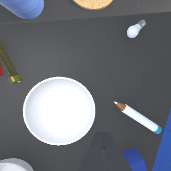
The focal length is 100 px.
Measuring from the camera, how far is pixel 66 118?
0.626ft

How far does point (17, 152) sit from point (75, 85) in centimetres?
16.8

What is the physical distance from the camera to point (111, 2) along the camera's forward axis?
17.7 centimetres

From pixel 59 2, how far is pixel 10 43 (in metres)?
0.106

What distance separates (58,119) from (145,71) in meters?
0.187

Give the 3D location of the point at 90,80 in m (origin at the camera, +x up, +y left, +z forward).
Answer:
(0.009, -0.009, 0.189)

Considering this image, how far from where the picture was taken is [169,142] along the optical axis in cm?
47.1

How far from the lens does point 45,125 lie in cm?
18.4

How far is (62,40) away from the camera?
183 millimetres

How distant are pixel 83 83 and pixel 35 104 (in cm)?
8.8

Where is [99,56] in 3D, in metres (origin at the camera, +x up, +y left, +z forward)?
(0.053, -0.027, 0.185)

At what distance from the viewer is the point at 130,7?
0.177 meters

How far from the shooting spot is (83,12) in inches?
7.03

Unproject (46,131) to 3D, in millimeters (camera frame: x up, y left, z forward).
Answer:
(-78, 65, 180)

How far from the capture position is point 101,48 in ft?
0.603

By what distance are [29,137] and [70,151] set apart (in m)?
0.080

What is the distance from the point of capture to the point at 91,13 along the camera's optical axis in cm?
17.9
